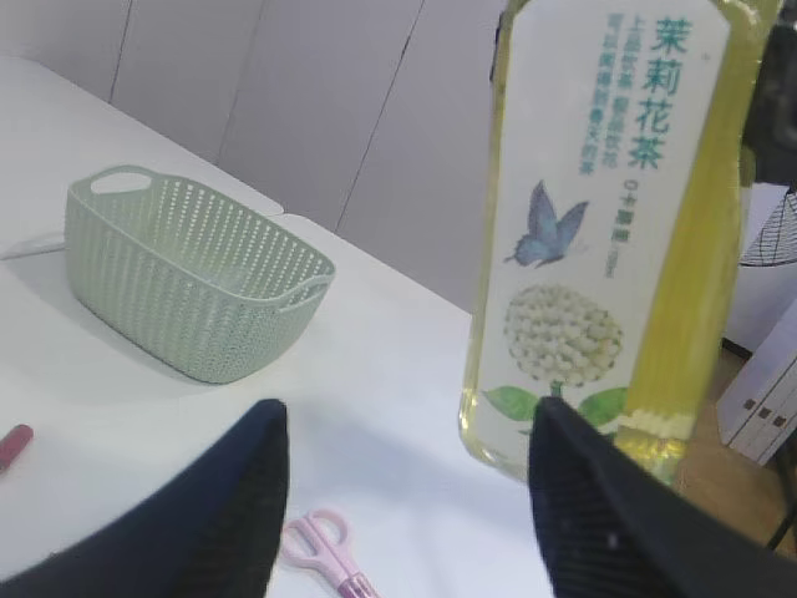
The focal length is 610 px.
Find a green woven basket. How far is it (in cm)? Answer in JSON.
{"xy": [208, 285], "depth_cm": 44.2}
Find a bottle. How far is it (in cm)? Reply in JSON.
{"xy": [618, 249], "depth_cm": 21.5}
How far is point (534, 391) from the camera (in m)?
0.24
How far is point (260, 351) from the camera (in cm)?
50.4
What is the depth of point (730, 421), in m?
2.51
